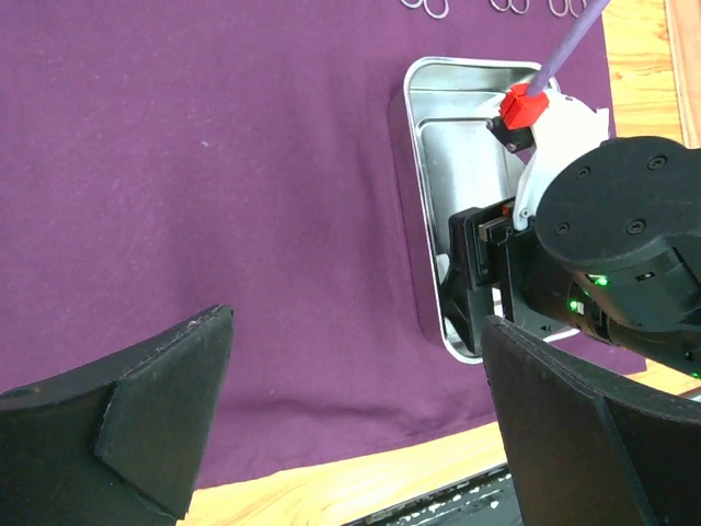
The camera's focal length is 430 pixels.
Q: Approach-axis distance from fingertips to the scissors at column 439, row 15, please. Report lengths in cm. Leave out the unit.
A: 34.1
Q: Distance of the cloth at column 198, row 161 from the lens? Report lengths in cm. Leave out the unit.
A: 30.2
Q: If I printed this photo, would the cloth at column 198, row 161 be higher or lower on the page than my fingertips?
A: higher
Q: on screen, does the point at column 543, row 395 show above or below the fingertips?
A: below
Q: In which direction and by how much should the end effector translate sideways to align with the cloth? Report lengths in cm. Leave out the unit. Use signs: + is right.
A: -11.5
